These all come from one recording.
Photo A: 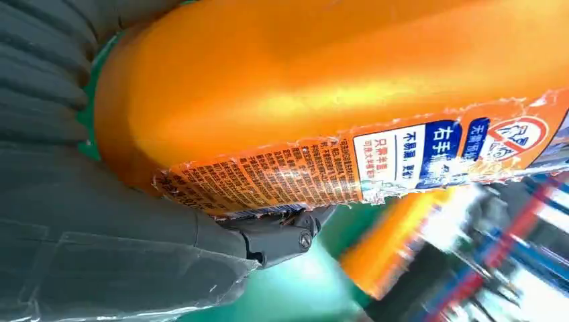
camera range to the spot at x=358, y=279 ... 45.8 cm
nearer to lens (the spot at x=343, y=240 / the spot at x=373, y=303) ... the spot at x=343, y=240
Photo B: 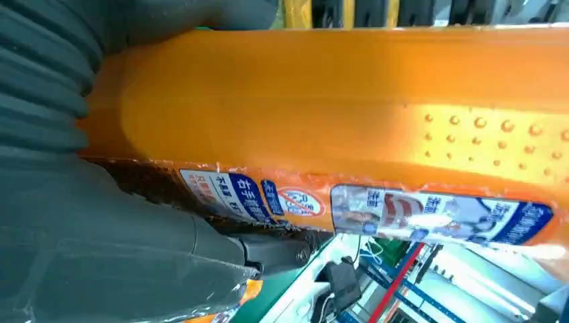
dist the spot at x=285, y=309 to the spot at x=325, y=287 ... 17.0 cm
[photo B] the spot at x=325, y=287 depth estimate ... 95.8 cm
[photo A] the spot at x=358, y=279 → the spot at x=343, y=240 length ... 6.5 cm
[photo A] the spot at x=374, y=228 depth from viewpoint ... 47.6 cm
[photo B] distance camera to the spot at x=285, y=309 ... 85.6 cm
